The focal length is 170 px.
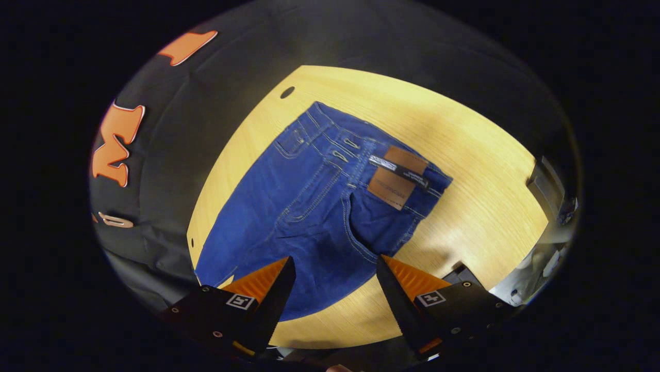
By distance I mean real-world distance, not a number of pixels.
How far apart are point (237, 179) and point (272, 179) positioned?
0.534ft

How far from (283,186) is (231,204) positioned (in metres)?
0.200

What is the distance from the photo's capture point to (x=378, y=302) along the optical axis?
5.67 inches

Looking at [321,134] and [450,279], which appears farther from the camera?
[321,134]

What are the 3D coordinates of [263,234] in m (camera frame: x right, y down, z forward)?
(-0.114, 0.085, 0.255)

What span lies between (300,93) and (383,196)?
0.348m

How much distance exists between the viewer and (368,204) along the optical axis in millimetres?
156

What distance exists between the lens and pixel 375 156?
15.3 centimetres

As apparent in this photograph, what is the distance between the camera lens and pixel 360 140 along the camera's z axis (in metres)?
0.175

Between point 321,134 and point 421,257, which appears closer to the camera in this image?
point 421,257

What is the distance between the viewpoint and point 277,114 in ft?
1.149

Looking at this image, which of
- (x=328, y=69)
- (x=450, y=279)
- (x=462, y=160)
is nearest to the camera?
(x=450, y=279)

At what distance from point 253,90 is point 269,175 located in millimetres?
318

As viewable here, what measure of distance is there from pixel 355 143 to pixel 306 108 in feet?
0.630

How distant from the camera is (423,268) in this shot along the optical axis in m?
0.136

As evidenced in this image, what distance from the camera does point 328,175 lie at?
7.90 inches

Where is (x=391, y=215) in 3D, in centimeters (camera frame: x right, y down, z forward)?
(5.5, 2.6, 14.1)

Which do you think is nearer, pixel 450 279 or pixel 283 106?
pixel 450 279

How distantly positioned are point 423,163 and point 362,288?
0.166 m

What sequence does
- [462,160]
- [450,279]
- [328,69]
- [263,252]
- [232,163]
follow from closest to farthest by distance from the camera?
[450,279] < [462,160] < [263,252] < [328,69] < [232,163]

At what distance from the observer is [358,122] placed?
221mm

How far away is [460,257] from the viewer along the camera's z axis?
119 millimetres

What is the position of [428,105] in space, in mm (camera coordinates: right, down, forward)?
(140, -138, 178)
